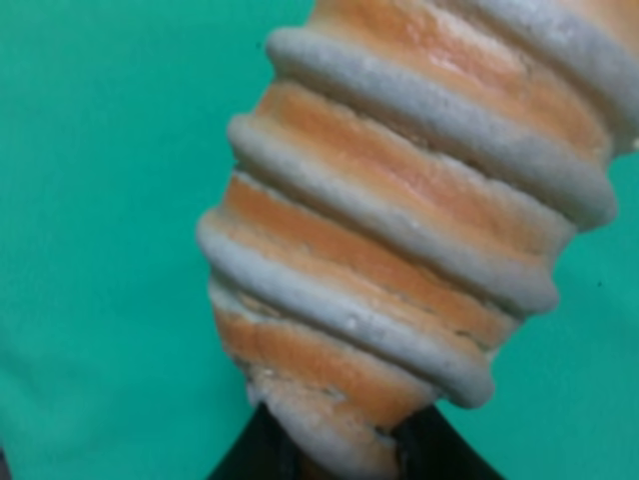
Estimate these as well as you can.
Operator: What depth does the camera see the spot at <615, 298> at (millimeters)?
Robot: 251
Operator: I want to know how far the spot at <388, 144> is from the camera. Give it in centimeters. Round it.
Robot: 8
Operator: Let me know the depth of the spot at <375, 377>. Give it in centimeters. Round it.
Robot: 8
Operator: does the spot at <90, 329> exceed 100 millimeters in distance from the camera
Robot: yes
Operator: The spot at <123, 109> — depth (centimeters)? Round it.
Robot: 21
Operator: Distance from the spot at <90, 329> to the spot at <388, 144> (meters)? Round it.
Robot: 0.17
